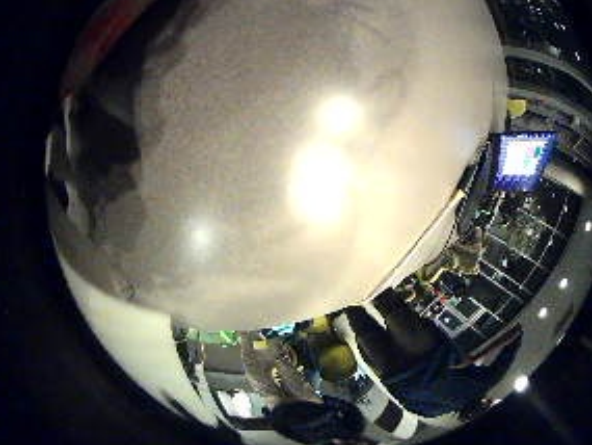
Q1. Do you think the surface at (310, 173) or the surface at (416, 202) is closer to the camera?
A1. The surface at (310, 173).

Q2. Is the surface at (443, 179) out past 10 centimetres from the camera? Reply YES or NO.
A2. YES.

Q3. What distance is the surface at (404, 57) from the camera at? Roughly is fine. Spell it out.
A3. Five centimetres.

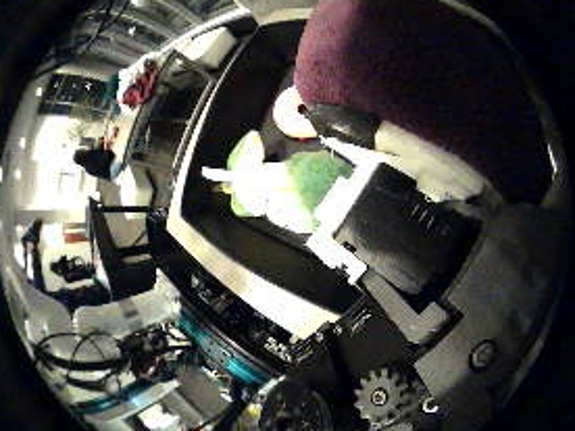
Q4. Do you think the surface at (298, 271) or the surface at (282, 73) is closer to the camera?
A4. The surface at (298, 271).

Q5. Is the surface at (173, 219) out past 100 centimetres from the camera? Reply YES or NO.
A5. NO.

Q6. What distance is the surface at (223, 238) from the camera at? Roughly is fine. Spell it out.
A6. Twenty-three centimetres.

